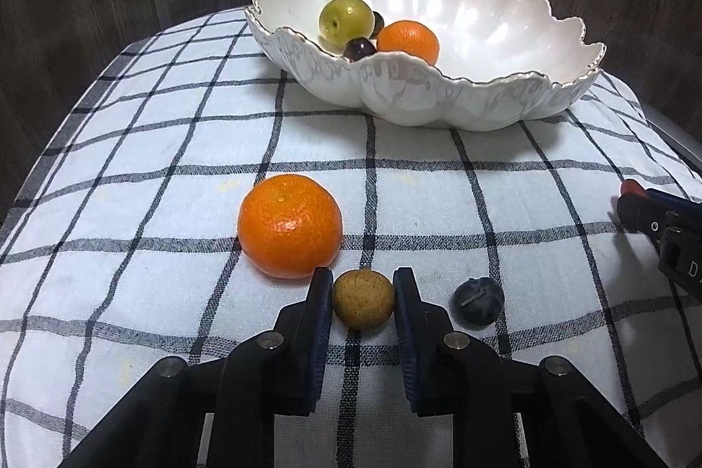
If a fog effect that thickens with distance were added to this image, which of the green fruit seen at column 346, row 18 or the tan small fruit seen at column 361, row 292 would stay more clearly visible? the tan small fruit
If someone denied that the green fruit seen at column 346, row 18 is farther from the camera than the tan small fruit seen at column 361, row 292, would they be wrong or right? wrong
